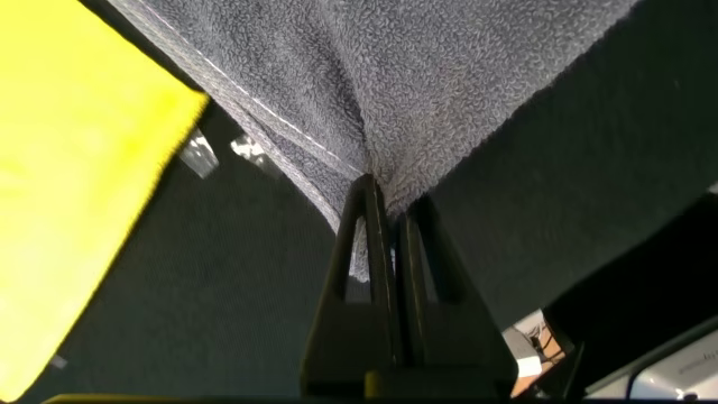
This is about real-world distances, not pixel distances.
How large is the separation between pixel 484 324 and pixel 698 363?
0.275 m

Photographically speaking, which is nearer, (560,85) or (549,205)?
(560,85)

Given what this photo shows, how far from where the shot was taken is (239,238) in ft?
0.648

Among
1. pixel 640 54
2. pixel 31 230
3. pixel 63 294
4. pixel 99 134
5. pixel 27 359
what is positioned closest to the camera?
pixel 640 54

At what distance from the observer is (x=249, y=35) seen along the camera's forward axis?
0.445 ft

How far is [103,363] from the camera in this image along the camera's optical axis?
0.834ft

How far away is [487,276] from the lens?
19.9 centimetres

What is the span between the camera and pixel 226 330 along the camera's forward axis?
0.760ft

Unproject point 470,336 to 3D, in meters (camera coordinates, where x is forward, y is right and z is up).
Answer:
(0.069, 0.023, -0.026)

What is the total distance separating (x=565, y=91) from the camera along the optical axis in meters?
0.153

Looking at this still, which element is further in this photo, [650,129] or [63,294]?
[63,294]

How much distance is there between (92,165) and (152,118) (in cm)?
4.4

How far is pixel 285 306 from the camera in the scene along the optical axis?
21.8 centimetres

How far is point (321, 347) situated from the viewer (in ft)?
0.225

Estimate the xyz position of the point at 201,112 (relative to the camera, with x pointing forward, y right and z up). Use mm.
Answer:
(166, -69, 40)

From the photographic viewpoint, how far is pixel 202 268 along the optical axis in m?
0.209

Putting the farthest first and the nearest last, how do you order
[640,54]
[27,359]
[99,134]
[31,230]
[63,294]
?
[27,359], [63,294], [31,230], [99,134], [640,54]

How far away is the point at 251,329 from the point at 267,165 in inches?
4.50

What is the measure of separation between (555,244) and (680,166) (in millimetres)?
63

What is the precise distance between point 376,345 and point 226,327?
190 millimetres

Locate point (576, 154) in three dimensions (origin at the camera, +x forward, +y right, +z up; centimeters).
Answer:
(16.5, 10.3, 2.1)

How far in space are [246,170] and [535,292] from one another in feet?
0.559
